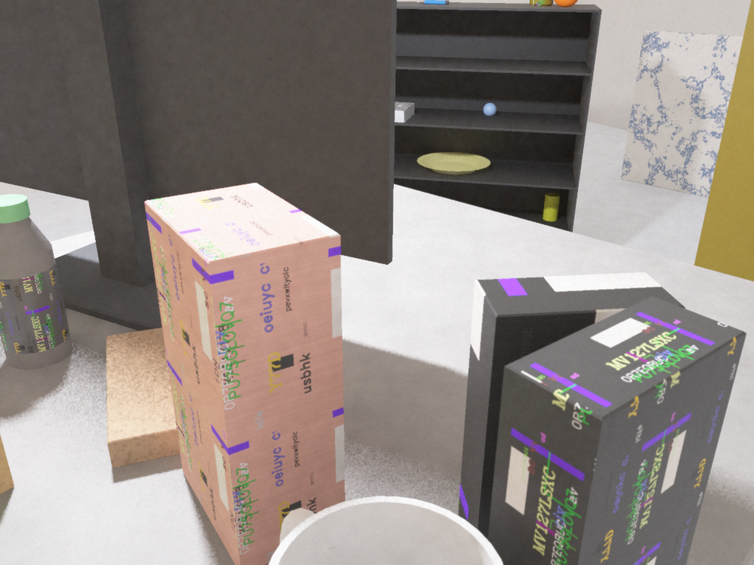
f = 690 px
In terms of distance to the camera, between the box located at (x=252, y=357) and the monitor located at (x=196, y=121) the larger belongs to the monitor.
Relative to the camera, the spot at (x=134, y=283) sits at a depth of 26.6 inches.
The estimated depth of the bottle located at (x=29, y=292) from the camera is 20.9 inches.
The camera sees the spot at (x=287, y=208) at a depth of 14.1 inches.
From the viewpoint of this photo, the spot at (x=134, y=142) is 24.7 inches away.
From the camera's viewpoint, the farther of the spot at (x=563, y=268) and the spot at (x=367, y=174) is the spot at (x=563, y=268).
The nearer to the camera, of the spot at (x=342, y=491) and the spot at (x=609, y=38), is the spot at (x=342, y=491).
